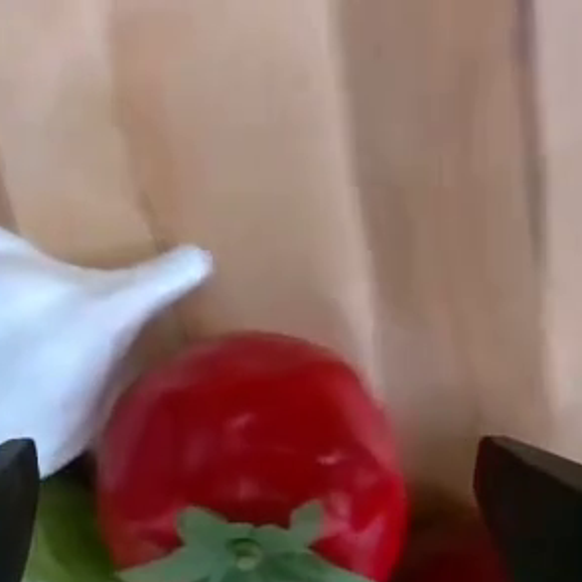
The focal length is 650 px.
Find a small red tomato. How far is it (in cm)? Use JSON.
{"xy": [251, 493], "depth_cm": 12.3}
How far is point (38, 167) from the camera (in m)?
0.163
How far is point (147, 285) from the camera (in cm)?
15.5
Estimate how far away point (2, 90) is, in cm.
15.8
